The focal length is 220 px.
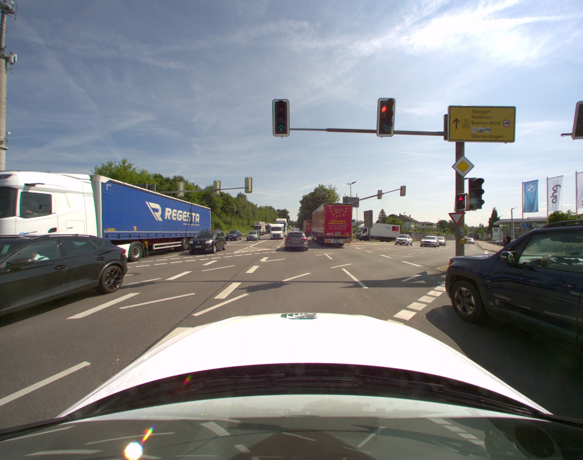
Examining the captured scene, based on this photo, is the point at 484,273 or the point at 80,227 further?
the point at 80,227

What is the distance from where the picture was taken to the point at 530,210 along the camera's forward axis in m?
25.1

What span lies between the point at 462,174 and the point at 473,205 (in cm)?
127

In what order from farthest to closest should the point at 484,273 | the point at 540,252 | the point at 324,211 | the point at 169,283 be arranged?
the point at 324,211, the point at 169,283, the point at 484,273, the point at 540,252

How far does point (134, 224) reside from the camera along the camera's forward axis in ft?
39.3

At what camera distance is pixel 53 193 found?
26.3 feet

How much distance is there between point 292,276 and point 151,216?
10580 mm

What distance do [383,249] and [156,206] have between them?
56.7ft

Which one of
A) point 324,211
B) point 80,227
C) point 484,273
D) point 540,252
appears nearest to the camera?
point 540,252

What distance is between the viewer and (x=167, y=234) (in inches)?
593

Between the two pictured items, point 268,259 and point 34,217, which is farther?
point 268,259

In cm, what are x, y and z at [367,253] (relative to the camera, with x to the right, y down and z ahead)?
(508, 158, 1468)

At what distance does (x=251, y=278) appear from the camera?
697 cm

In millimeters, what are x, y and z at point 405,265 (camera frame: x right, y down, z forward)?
(5114, 1574, 9779)

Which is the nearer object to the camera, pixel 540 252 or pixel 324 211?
pixel 540 252

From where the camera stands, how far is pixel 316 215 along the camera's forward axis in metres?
26.3

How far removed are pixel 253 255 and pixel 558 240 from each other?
12154 millimetres

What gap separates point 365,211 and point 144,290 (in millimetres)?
35715

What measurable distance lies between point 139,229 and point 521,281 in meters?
14.9

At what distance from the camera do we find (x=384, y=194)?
24.6 metres

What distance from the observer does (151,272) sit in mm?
8364

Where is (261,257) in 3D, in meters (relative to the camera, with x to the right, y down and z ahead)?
(-1.60, 1.49, 11.96)

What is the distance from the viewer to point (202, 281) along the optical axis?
22.0ft
